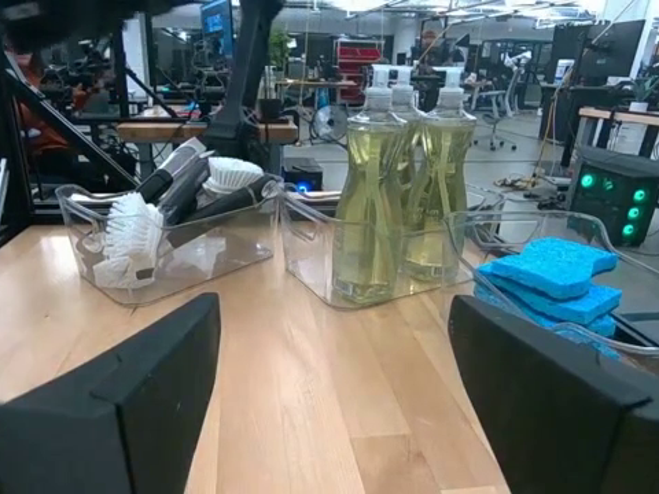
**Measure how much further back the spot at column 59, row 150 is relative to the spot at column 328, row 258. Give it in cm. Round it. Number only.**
24

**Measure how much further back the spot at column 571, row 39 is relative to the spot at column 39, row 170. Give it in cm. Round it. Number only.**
291

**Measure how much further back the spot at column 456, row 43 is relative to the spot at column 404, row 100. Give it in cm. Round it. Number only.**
371

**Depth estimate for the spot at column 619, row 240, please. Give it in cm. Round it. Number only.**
299

